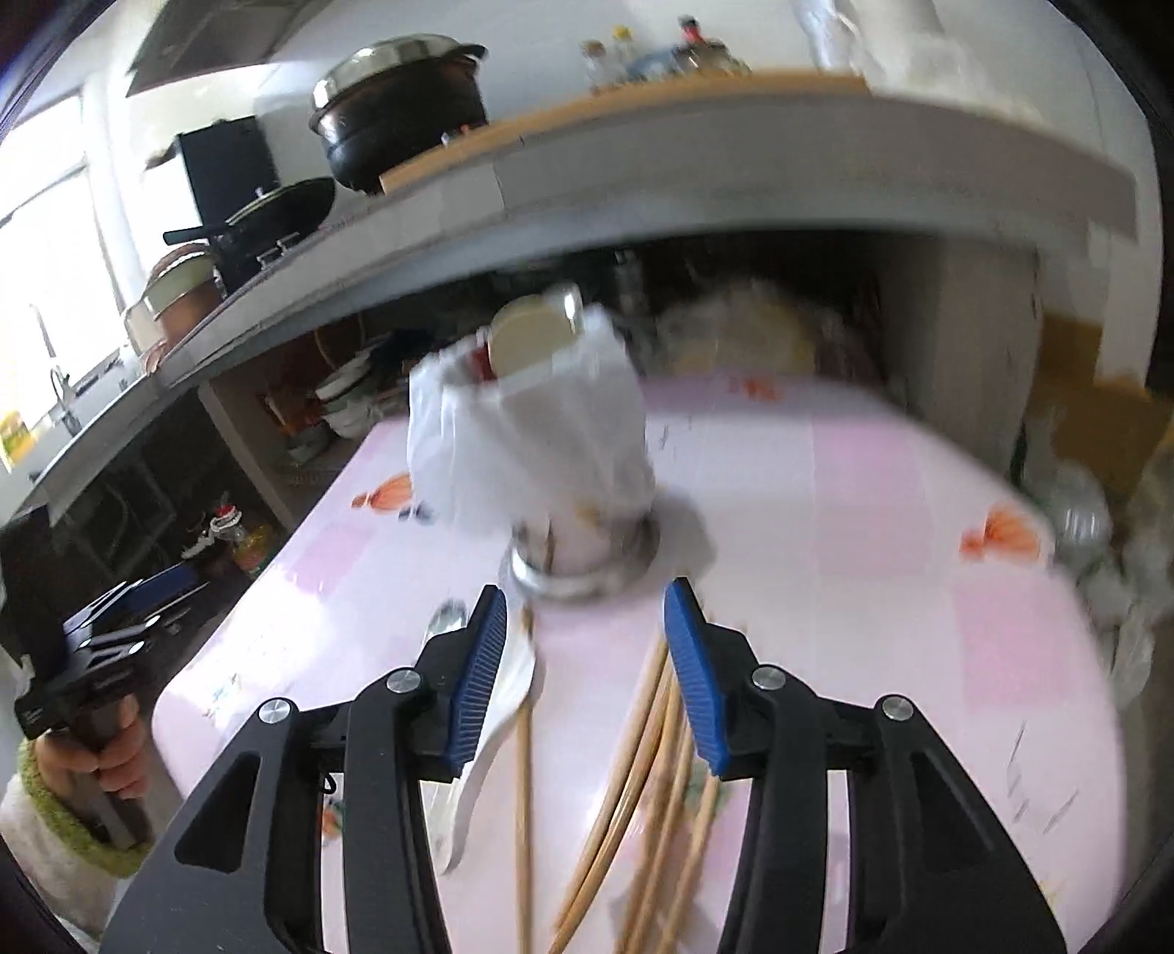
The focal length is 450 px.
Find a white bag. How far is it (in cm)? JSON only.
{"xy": [536, 445], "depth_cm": 22.2}
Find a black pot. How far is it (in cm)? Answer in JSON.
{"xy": [368, 124], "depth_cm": 43.1}
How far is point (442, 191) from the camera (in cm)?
32.8
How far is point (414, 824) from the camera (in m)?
0.048
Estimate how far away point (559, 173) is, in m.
0.292
